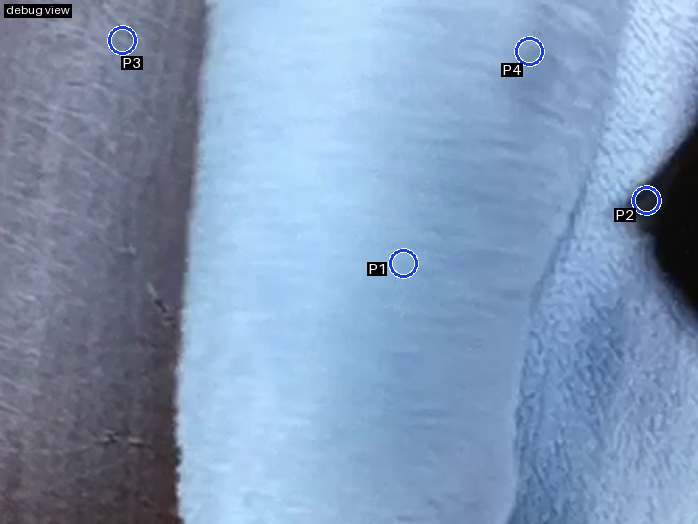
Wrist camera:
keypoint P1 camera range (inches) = 3.1
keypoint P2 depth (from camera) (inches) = 3.8
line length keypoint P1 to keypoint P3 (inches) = 2.1
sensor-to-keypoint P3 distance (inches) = 3.8
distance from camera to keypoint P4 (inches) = 3.3
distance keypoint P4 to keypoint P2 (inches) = 1.2
